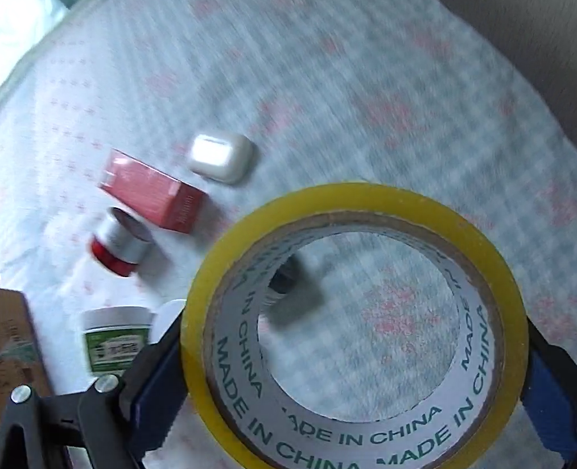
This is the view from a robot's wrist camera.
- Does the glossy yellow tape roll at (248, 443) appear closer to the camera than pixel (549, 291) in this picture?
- yes
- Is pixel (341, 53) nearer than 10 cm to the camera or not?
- no
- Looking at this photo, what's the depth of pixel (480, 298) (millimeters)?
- 80 mm
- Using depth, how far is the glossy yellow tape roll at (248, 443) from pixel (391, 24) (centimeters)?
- 35.5 cm
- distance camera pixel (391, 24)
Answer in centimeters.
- 29.2 cm
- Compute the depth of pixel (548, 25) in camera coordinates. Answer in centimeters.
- 28.4 cm
